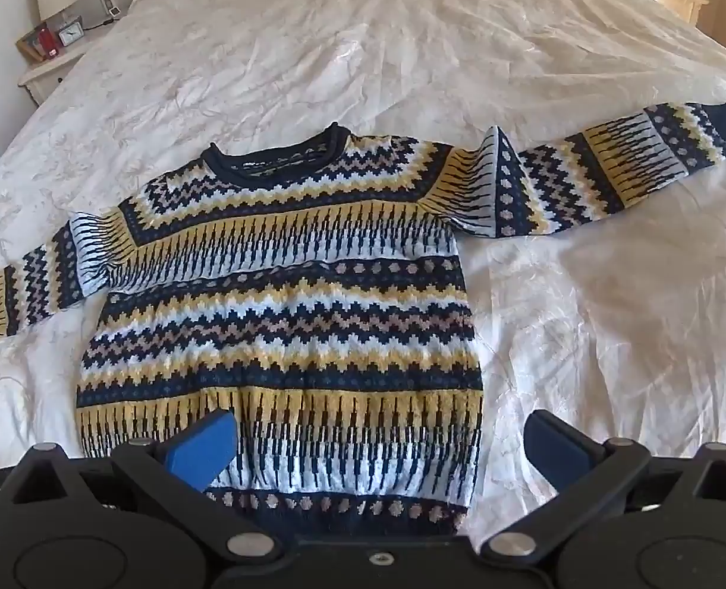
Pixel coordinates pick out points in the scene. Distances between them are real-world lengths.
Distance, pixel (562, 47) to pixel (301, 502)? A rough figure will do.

Best guess: 73 cm.

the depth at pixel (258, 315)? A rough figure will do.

Its depth is about 39 cm.

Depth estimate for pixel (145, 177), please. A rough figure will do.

56 cm or so.

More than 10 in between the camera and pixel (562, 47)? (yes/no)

yes

